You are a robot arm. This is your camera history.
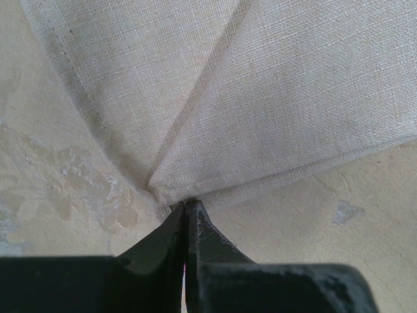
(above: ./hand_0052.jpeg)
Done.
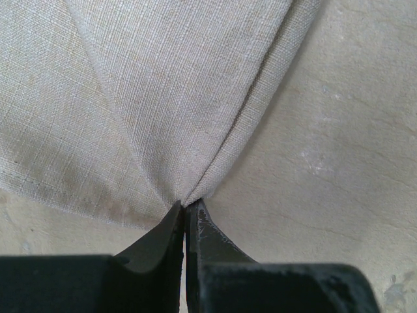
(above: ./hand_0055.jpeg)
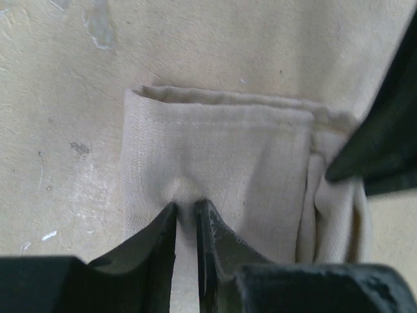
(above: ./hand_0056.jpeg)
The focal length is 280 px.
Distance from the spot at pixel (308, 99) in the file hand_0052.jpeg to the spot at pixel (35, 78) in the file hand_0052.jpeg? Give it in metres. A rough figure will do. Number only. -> 0.13
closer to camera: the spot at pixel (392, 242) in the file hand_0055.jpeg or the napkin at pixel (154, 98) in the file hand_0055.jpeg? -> napkin at pixel (154, 98) in the file hand_0055.jpeg
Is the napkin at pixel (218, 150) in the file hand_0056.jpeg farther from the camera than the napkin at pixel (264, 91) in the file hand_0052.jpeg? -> Yep
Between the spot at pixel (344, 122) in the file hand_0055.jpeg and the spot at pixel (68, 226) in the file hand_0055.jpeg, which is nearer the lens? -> spot at pixel (344, 122) in the file hand_0055.jpeg
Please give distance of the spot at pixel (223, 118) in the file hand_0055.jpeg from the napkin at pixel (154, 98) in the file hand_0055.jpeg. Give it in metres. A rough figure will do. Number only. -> 0.03
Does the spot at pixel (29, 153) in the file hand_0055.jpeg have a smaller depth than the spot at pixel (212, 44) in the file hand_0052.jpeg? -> Nope
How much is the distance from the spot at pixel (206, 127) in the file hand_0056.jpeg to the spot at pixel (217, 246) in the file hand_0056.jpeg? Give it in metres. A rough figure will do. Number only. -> 0.07
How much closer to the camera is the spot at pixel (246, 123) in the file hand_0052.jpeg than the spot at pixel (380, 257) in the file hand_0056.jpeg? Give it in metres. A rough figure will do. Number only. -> 0.03
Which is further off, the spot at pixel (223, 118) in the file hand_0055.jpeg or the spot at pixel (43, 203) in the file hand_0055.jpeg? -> spot at pixel (43, 203) in the file hand_0055.jpeg
